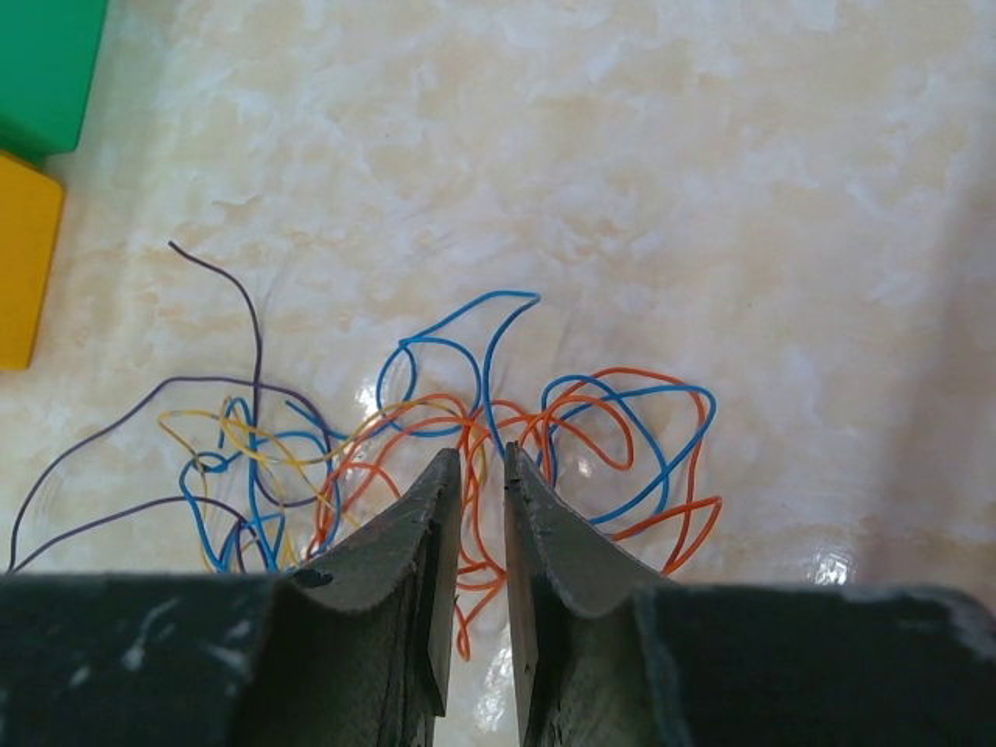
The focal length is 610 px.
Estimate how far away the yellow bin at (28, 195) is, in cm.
30.5
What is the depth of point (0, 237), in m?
0.290
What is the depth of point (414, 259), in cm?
26.0
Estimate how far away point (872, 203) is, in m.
0.215
